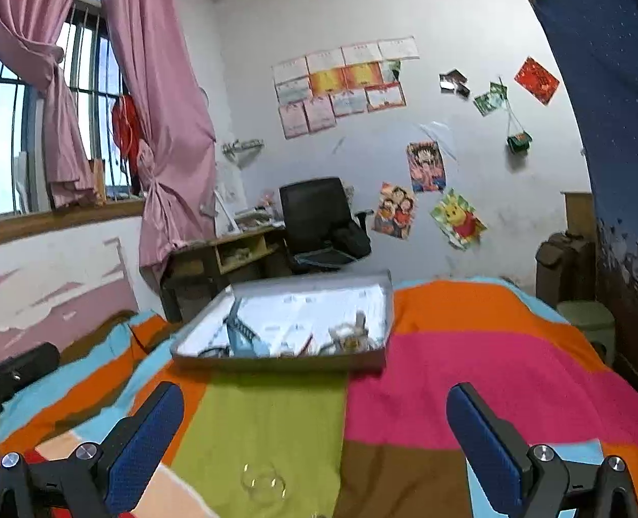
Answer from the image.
Query: What depth does the camera see pixel 286,186 at? Round it. Reply in plain English.
Result: From the lens, pixel 286,186 is about 7 feet away.
Query: More than 3 feet between the camera and pixel 233,322?
Result: Nope.
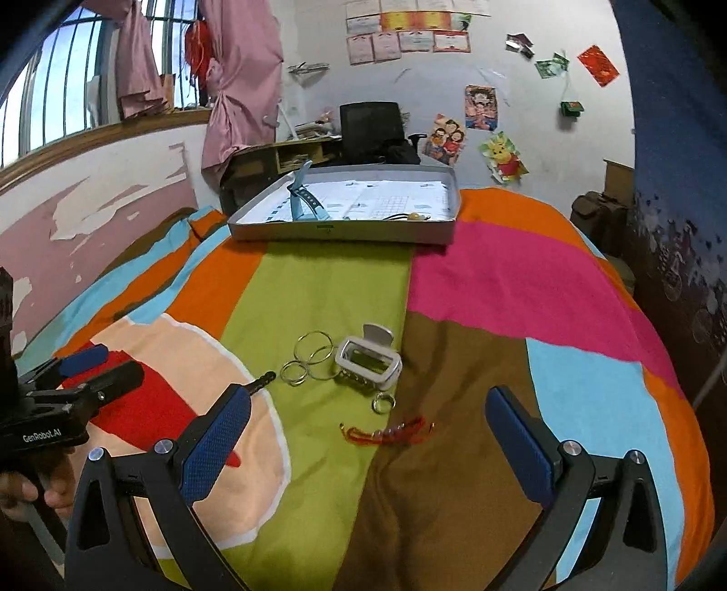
Query: What depth does the camera see pixel 226,147 at? Round it. Reply in plain English.
Result: From the lens, pixel 226,147 is about 4 feet away.
Query: More than 0.8 feet between the camera and pixel 348,307?
Result: Yep.
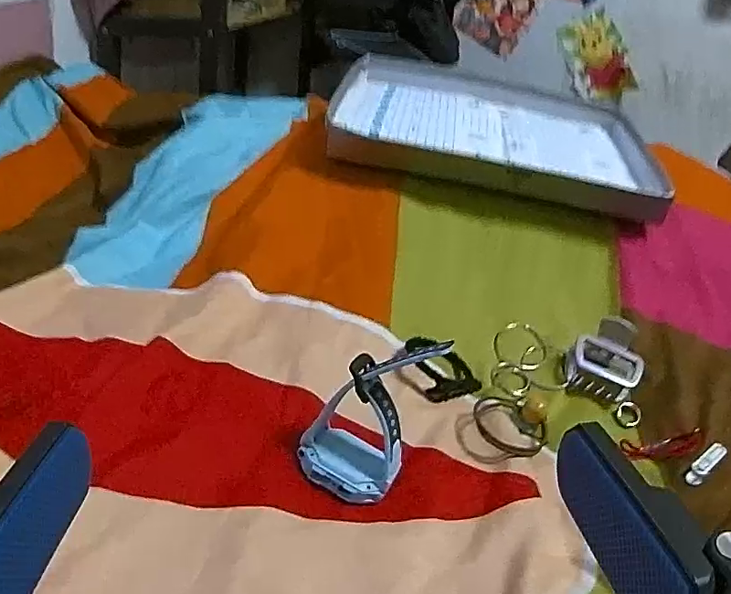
Query: What depth does the camera see pixel 266,71 at? Round it. Reply in plain English.
Result: From the lens, pixel 266,71 is about 7 feet away.
Query: More than 2 feet between the camera and pixel 413,503?
Result: Nope.
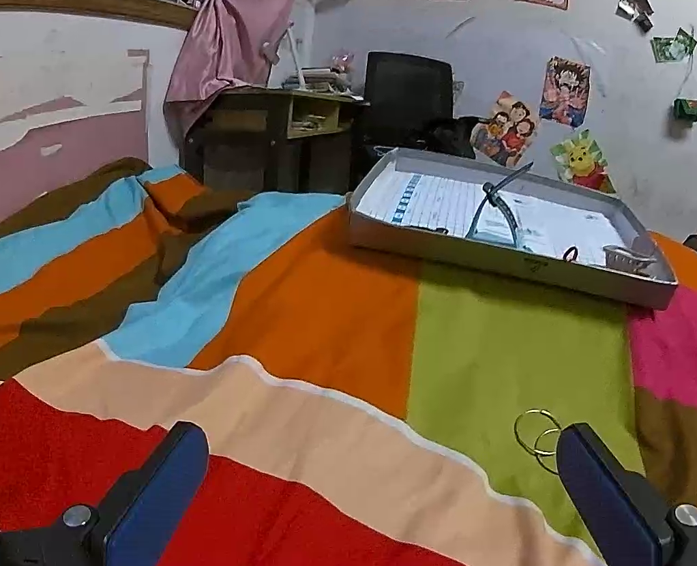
Query: What depth does the camera see pixel 341,90 at? Round it. Reply in plain English.
Result: From the lens, pixel 341,90 is about 6 feet away.
Query: More than 9 feet between the camera and pixel 541,118?
Result: Nope.
